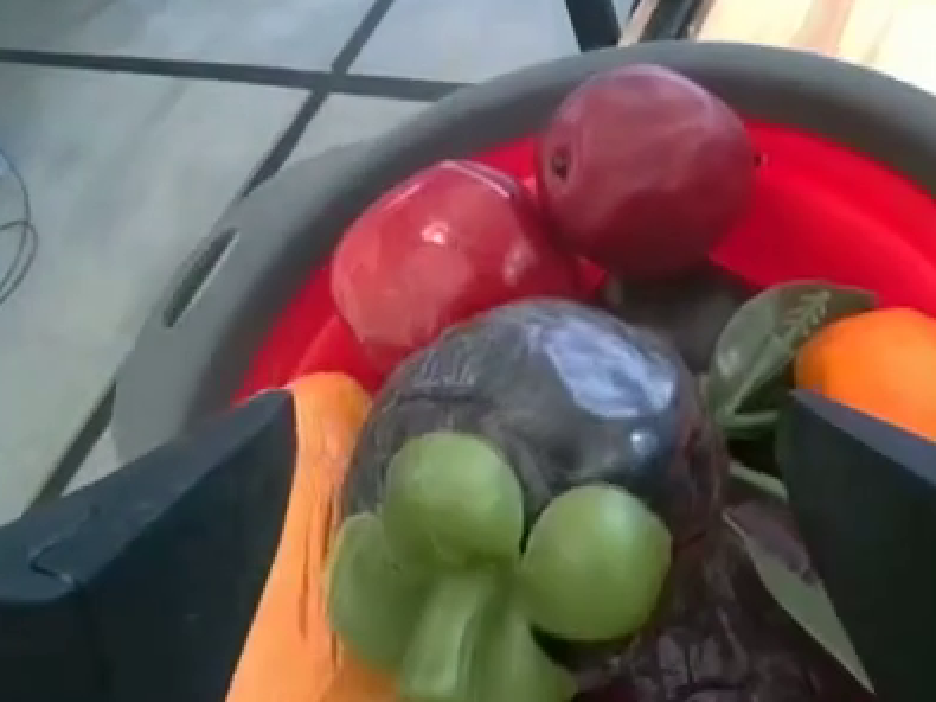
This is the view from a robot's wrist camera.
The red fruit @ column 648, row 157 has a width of 4.2 centimeters.
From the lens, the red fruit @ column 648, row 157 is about 14.6 centimeters away.
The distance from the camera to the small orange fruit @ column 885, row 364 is 12.9 centimeters.
